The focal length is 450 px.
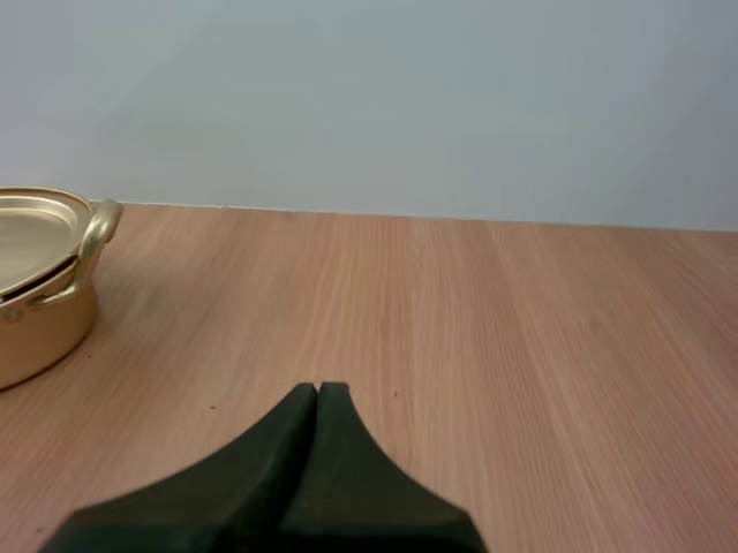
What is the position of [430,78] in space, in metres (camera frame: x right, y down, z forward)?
(0.054, -0.184, 0.405)

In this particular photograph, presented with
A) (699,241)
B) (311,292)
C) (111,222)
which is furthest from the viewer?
(699,241)

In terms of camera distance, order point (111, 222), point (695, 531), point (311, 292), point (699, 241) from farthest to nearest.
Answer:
point (699, 241), point (311, 292), point (111, 222), point (695, 531)

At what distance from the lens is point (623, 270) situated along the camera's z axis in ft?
1.336

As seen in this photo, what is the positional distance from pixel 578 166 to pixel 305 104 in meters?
0.276

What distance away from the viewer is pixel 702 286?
39.0cm

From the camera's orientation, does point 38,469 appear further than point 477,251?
No

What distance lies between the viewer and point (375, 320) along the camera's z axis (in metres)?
0.340

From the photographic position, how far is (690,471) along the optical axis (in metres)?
0.242

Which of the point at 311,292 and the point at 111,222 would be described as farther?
the point at 311,292

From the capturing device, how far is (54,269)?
0.263 m

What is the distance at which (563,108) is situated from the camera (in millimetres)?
414

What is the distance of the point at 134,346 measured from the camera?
0.311 m

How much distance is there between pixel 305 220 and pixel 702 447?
0.375 meters

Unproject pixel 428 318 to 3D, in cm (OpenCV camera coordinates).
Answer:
(4.3, 2.9, 34.4)

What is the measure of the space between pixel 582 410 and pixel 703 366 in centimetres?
10.9

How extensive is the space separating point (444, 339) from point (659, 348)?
0.157 m

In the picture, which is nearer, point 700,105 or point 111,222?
point 111,222

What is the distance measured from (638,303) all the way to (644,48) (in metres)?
0.221

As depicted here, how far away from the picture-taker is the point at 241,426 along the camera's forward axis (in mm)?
258

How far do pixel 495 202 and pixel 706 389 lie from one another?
0.253m

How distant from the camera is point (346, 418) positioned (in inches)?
3.75

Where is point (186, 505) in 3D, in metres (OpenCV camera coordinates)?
(-0.022, 0.027, 0.053)
